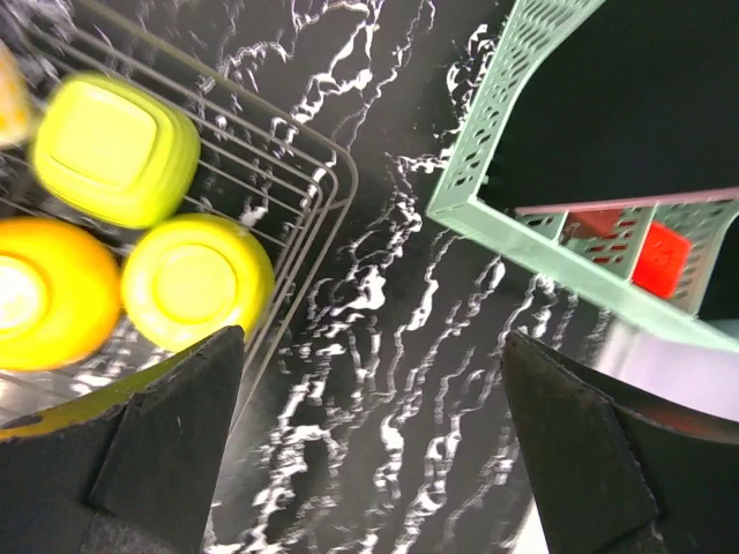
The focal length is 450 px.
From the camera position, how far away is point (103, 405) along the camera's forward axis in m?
0.086

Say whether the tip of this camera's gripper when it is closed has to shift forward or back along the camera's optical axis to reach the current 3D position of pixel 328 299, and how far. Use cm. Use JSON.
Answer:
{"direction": "forward", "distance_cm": 25.7}

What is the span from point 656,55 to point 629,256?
0.164 metres

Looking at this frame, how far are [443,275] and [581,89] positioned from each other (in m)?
0.191

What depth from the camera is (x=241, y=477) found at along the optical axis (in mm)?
392

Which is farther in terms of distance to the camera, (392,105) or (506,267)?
(506,267)

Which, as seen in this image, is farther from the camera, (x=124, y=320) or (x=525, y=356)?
(x=124, y=320)

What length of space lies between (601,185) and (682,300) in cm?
17.4

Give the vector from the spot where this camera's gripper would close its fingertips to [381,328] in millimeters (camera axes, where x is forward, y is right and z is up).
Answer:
(271, 9, -24)

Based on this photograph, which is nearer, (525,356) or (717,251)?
(525,356)

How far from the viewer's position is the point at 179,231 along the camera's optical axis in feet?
1.023

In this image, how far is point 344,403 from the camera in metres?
0.413

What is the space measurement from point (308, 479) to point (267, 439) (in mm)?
55

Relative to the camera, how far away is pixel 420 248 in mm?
427

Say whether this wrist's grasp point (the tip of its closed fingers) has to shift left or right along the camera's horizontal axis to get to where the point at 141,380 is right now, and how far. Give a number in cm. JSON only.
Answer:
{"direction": "left", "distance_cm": 5.0}

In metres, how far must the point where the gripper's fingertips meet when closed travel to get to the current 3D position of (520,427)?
0.053

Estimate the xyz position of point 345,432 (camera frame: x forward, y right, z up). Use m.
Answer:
(0.415, -0.026, -0.138)

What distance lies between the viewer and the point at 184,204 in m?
0.372

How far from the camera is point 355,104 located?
1.333 ft

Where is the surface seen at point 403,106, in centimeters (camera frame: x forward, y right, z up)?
(41.8, 2.7, 16.2)

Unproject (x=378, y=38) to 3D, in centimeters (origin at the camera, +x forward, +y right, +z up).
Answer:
(41.0, 0.4, 22.2)

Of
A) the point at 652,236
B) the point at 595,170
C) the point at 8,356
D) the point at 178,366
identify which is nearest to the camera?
the point at 178,366

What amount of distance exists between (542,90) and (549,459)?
0.343 metres

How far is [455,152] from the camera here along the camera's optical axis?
16.77 inches

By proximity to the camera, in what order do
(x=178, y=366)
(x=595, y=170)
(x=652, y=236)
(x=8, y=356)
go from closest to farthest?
(x=178, y=366), (x=8, y=356), (x=595, y=170), (x=652, y=236)

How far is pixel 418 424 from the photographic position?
43.2 centimetres
